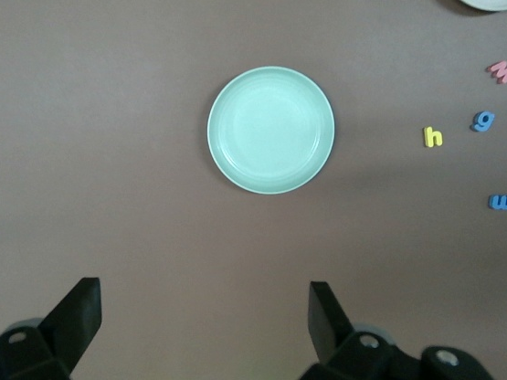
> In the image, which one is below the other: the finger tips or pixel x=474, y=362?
pixel x=474, y=362
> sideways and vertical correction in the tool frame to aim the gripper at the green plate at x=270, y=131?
right by 0.080 m, up by 0.080 m
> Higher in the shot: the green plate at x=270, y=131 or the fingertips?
the green plate at x=270, y=131
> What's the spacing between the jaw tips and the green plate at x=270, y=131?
0.435 m
